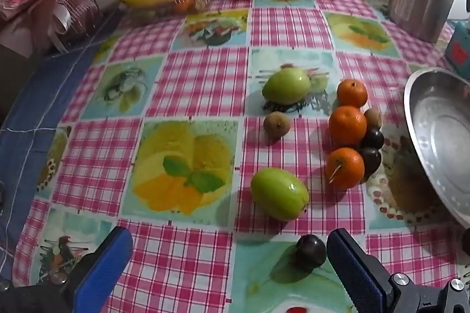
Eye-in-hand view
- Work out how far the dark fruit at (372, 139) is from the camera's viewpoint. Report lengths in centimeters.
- 20.1cm.
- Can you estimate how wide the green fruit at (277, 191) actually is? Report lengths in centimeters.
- 4.9cm.
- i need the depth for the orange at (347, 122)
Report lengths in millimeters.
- 201mm.
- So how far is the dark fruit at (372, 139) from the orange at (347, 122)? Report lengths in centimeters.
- 3.4cm.
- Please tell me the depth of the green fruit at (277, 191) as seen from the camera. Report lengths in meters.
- 0.179m.
